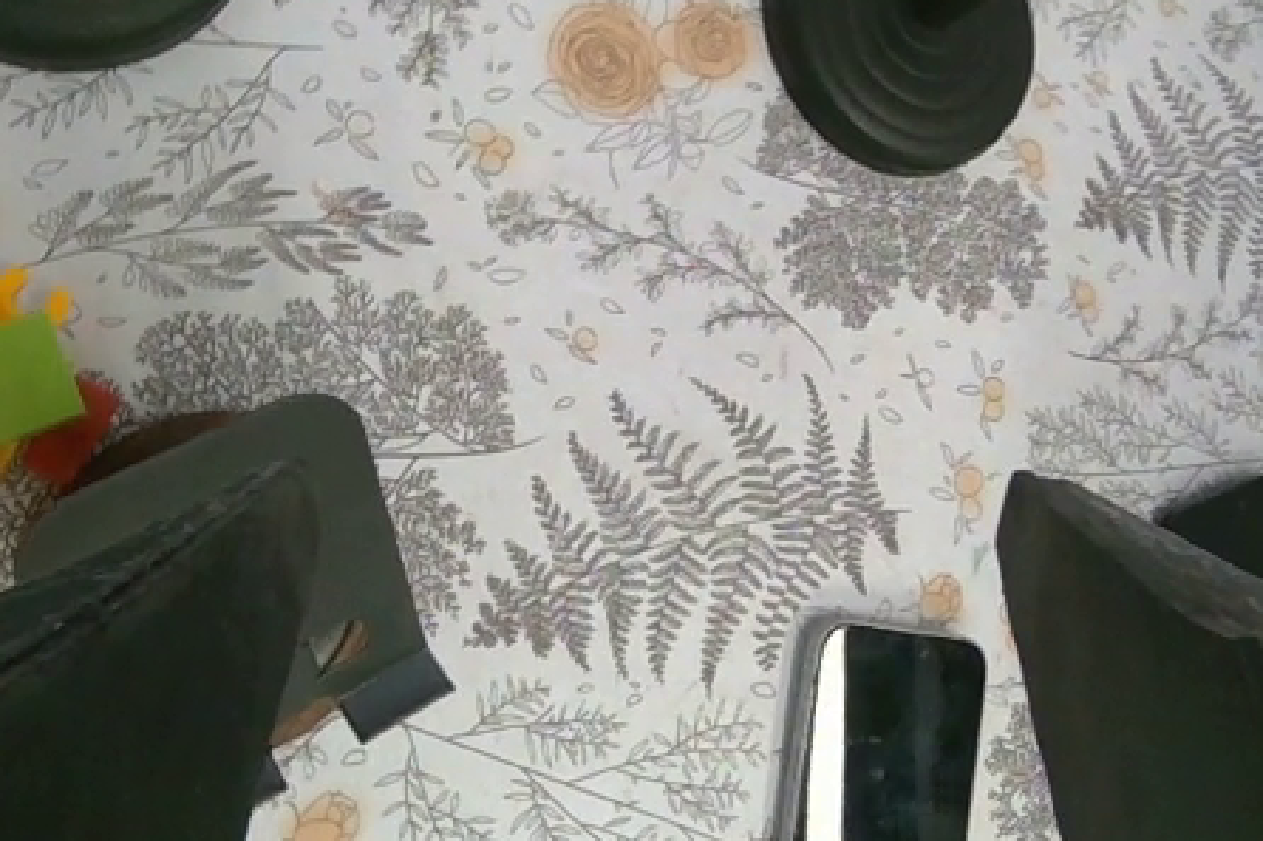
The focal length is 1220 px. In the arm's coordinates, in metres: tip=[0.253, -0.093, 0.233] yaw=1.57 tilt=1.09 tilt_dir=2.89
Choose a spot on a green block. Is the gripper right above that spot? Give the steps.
Green block: at (4, 372)
Going straight down, the gripper lands at: (403, 521)
Gap right in the image ~ -0.081 m
Gap up in the image ~ 0.033 m
Image right, in the arm's axes = (cos(yaw), sin(yaw)) = (cos(1.57), sin(1.57)) = (0.001, 1.000)
Image up, in the arm's axes = (-sin(yaw), cos(yaw)) = (-1.000, 0.001)
Move = gap right * image right + gap up * image up = -0.081 * (0.001, 1.000) + 0.033 * (-1.000, 0.001) = (-0.033, -0.081) m
New position = tip + move = (0.253, -0.093) + (-0.033, -0.081) = (0.220, -0.174) m
Length of the move = sqrt((-0.033)**2 + (-0.081)**2) = 0.087 m
Lined up (within 0.02 m)? 0.087 >= 0.02, so no
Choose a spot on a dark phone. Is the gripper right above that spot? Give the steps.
Dark phone: at (1238, 519)
Going straight down, the gripper lands at: (403, 521)
Gap right in the image ~ 0.357 m
Gap up in the image ~ 0.005 m
Image right, in the arm's axes = (cos(yaw), sin(yaw)) = (cos(1.57), sin(1.57)) = (0.001, 1.000)
Image up, in the arm's axes = (-sin(yaw), cos(yaw)) = (-1.000, 0.001)
Move = gap right * image right + gap up * image up = 0.357 * (0.001, 1.000) + 0.005 * (-1.000, 0.001) = (-0.005, 0.357) m
New position = tip + move = (0.253, -0.093) + (-0.005, 0.357) = (0.248, 0.264) m
Length of the move = sqrt((-0.005)**2 + 0.357**2) = 0.357 m
Lined up (within 0.02 m)? 0.357 >= 0.02, so no
